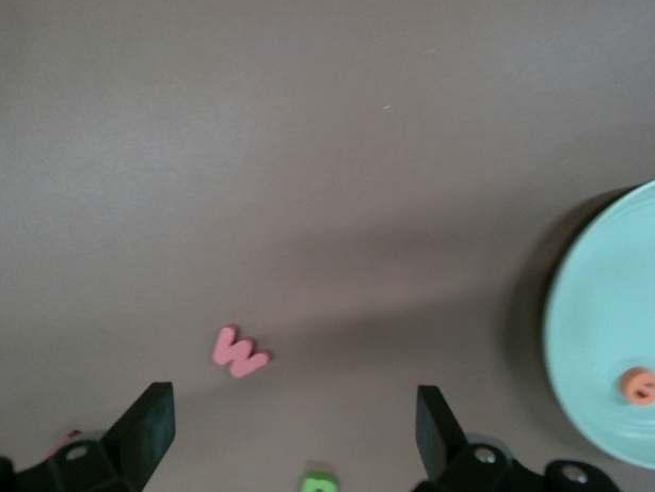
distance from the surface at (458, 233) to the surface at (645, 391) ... 17.1 centimeters
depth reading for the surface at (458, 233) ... 26.9 centimeters
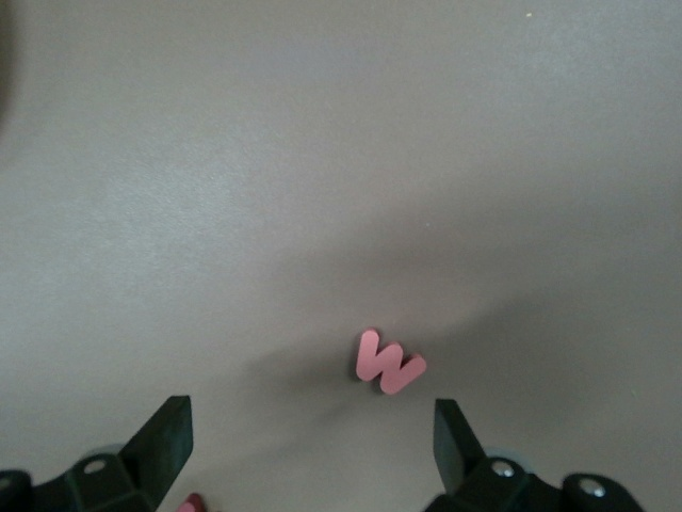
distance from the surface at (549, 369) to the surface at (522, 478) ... 13.1 centimeters
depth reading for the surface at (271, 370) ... 21.4 centimeters
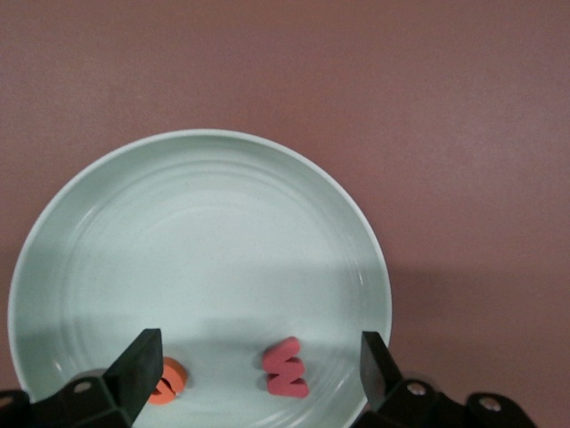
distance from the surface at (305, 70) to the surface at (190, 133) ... 8.1 centimeters
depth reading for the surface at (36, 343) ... 18.0 centimeters
